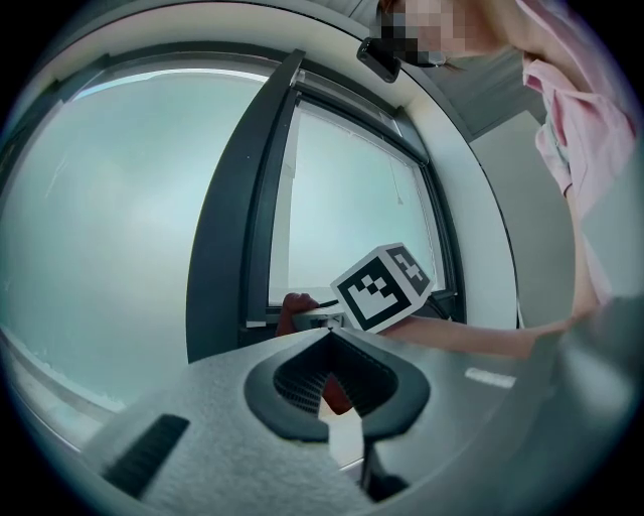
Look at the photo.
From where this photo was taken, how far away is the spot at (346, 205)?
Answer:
Estimated at 0.487 metres.
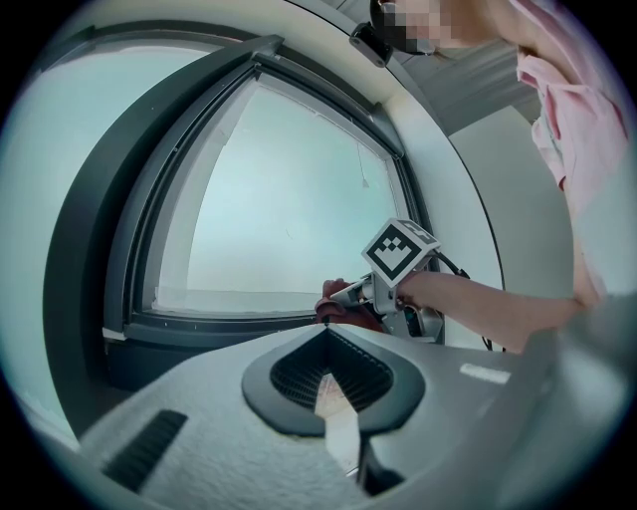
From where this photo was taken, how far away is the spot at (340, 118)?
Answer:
Estimated at 0.525 metres.
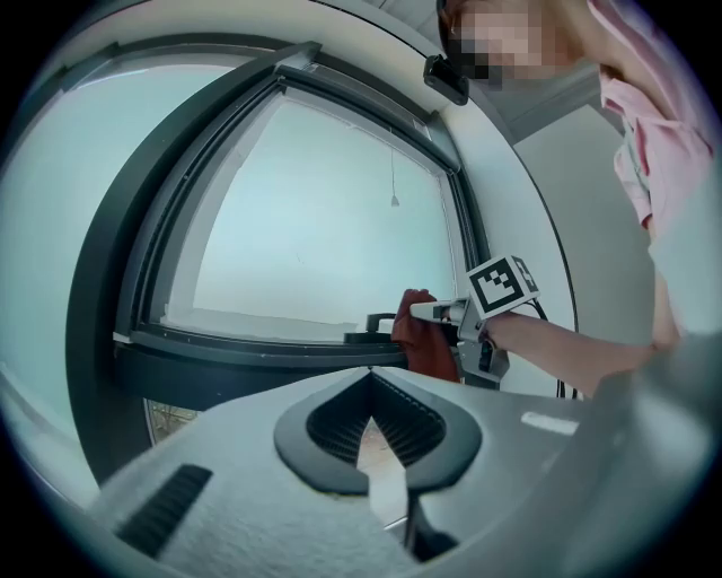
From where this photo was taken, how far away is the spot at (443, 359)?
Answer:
Estimated at 0.269 metres.
